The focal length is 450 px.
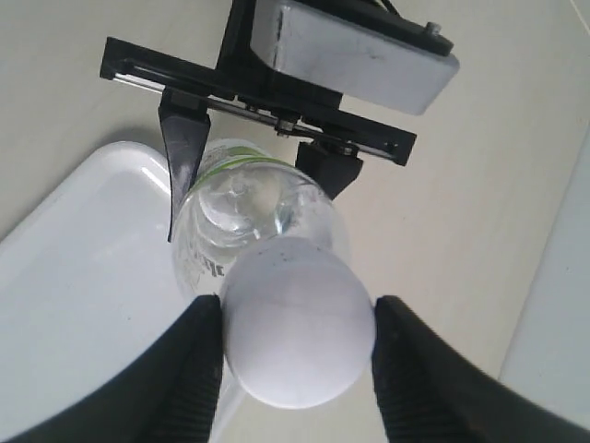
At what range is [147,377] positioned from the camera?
0.079 meters

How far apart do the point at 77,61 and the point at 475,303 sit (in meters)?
0.445

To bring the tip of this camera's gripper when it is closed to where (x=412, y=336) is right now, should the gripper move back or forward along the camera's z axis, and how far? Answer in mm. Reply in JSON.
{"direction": "back", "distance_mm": 27}

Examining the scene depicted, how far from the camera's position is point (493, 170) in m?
0.526

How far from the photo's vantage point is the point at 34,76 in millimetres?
283

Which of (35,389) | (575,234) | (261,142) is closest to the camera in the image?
(35,389)

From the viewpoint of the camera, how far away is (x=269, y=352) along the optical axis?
107 mm

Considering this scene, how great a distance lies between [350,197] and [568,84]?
407 millimetres

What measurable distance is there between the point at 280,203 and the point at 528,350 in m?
0.438

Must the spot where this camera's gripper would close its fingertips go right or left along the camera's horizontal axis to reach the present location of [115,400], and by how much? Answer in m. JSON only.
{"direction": "left", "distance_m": 0.029}

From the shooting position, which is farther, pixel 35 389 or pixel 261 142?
pixel 261 142

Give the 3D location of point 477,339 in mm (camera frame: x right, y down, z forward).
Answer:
(201, 148, 503)

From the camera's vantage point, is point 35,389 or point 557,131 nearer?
point 35,389

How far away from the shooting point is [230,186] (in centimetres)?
17.3

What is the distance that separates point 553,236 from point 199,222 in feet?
1.685

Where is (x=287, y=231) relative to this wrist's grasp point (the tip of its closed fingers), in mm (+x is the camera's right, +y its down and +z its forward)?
(-4, -24, 42)

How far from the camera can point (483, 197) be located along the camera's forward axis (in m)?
0.515

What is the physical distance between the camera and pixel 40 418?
0.913 ft

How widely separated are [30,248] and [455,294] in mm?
398

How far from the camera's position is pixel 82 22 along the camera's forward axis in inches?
11.76

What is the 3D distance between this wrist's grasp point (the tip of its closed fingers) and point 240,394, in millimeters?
258

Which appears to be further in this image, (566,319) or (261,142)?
(566,319)

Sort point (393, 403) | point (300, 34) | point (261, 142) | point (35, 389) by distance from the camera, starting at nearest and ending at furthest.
point (393, 403) < point (300, 34) < point (35, 389) < point (261, 142)

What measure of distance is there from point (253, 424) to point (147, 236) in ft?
0.552

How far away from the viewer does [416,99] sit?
0.166m

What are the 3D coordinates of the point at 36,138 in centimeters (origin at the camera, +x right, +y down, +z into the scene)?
(-15.9, -4.0, 28.3)

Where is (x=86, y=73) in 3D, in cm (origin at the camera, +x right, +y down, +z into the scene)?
(-13.5, -8.5, 29.9)
